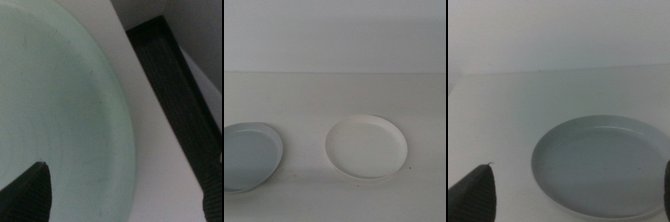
[INFO] the grey-blue bowl @ (x=605, y=163) forward offset from the jaw tips along the tool axis: 0.212 m.
[INFO] side shift to align with the grey-blue bowl @ (x=605, y=163): Right 0.041 m.
